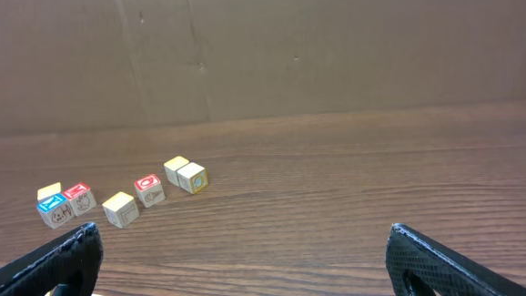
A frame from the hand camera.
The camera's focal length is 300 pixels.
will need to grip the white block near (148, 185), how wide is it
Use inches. approx. 1.3 inches
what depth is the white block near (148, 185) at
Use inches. approx. 16.0 inches
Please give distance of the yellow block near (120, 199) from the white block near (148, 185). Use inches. approx. 1.6 inches
